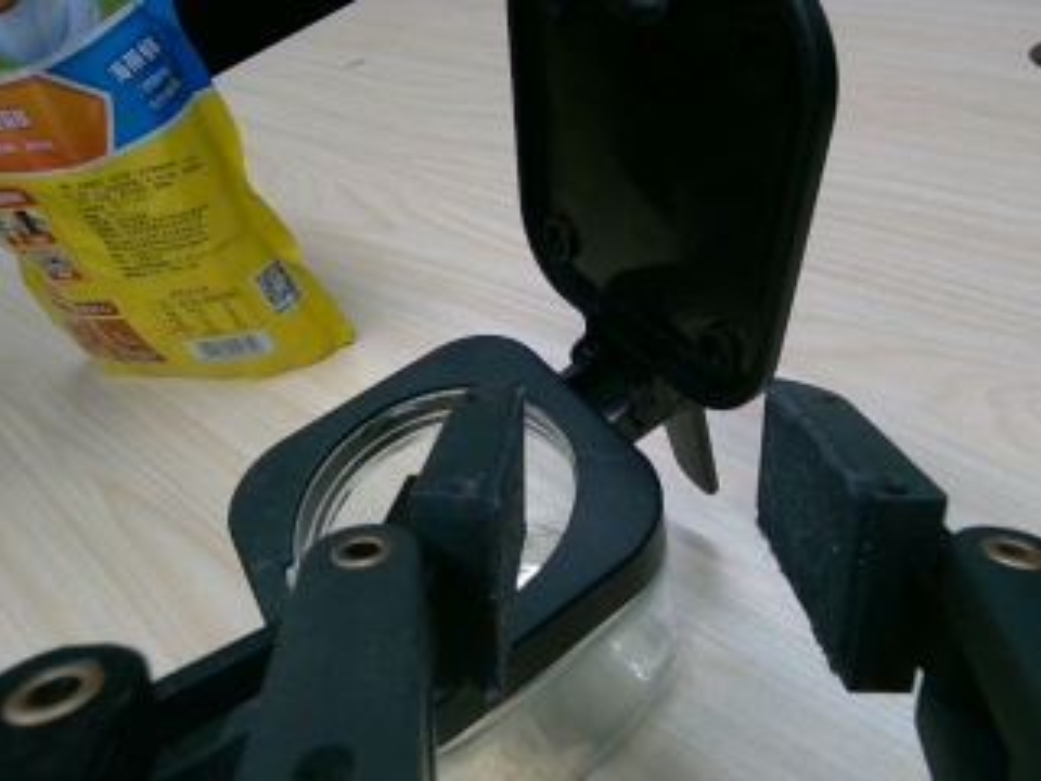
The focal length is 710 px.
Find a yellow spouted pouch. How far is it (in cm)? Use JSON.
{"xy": [69, 138], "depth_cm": 22.0}
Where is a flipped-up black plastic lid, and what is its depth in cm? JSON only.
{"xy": [675, 92], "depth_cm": 10.7}
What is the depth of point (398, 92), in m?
0.470
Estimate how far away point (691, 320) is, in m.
0.126
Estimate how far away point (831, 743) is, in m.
0.171
